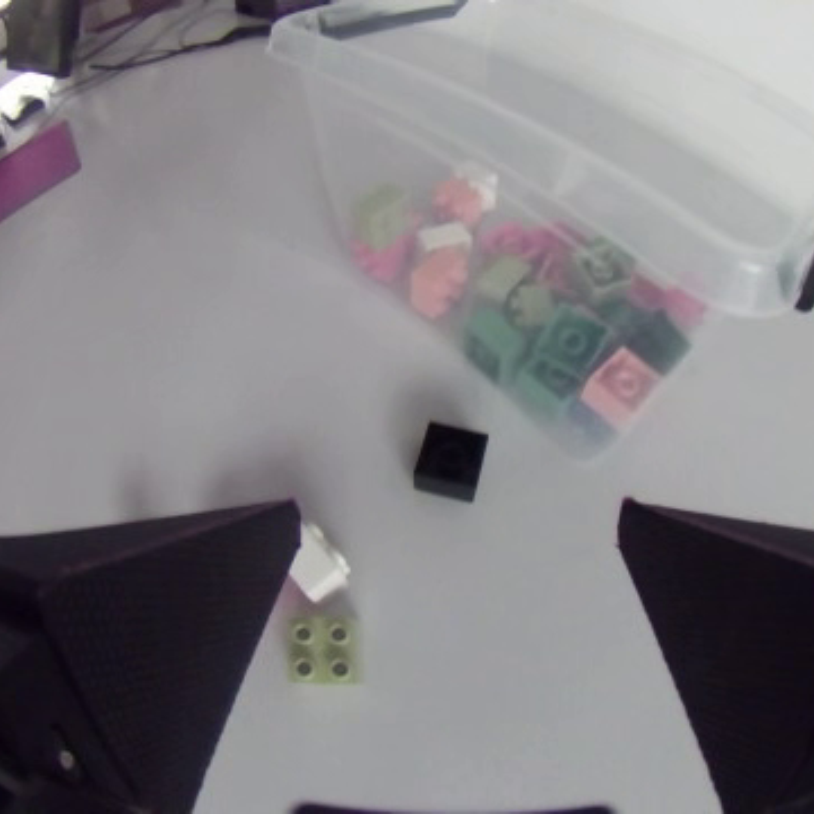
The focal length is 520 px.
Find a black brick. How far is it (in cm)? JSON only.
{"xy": [451, 457], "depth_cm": 25.6}
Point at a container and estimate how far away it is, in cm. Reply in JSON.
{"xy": [758, 170], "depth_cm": 24.2}
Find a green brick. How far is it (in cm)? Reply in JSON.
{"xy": [328, 650], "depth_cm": 19.7}
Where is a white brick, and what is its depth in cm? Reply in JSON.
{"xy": [322, 566], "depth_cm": 20.9}
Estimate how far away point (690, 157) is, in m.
0.27
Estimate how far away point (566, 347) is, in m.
0.23
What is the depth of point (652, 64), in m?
0.25
